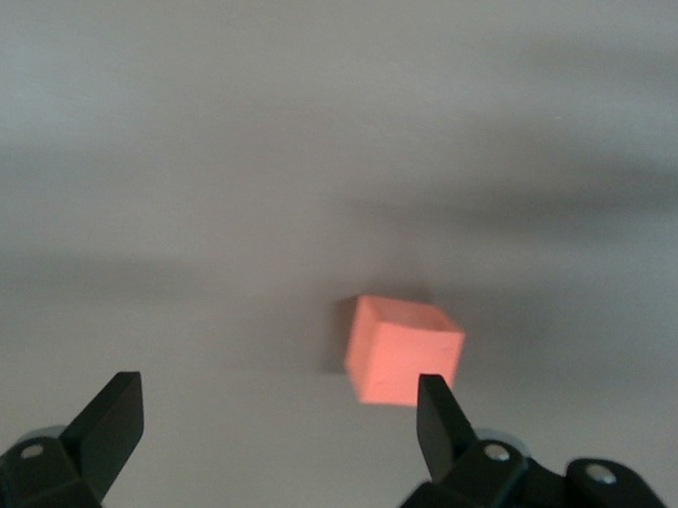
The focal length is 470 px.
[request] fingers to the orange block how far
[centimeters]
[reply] 17.0 centimetres
